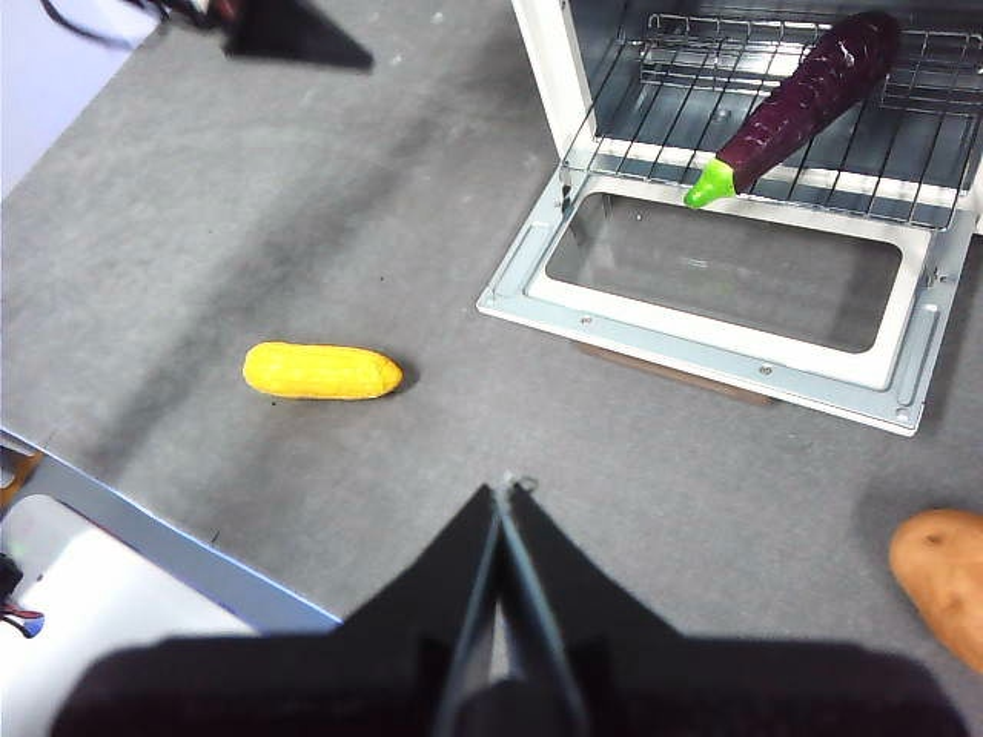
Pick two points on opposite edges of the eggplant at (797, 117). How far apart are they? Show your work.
Real size ≈ 3.7 cm
Edge pixels: (771, 94), (815, 134)
Size in pixels = √((815 - 771)² + (134 - 94)²) = 59 px
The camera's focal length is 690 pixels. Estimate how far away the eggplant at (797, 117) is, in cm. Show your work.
Distance = focal length × real size / size in pixels = 690 × 3.7 / 59 = 43.3 cm
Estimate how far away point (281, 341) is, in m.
0.60
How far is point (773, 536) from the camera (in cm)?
41.9
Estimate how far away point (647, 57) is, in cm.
58.3
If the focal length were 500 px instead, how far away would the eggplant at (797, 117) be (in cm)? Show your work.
Distance = focal length × real size / size in pixels = 500 × 3.7 / 59 = 31.4 cm
